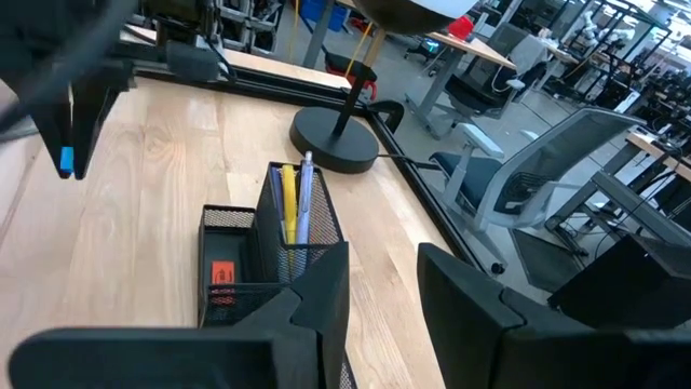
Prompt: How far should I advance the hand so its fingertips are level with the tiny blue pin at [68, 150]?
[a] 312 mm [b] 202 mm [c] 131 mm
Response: c

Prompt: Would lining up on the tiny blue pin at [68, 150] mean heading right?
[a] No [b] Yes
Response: a

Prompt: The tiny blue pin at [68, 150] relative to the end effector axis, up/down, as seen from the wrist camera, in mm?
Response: 3 mm up.

